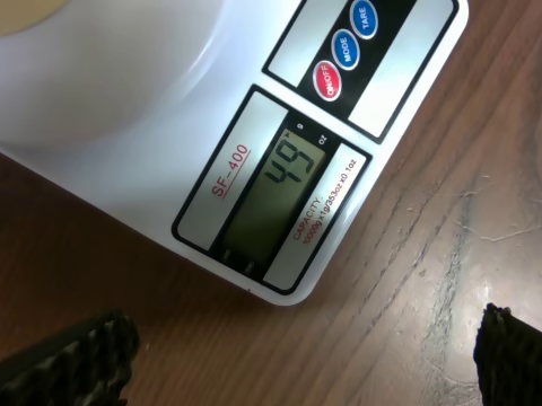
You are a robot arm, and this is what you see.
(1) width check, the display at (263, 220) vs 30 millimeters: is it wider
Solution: No.
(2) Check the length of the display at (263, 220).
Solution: 53 millimeters.
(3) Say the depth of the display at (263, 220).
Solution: 148 millimeters.
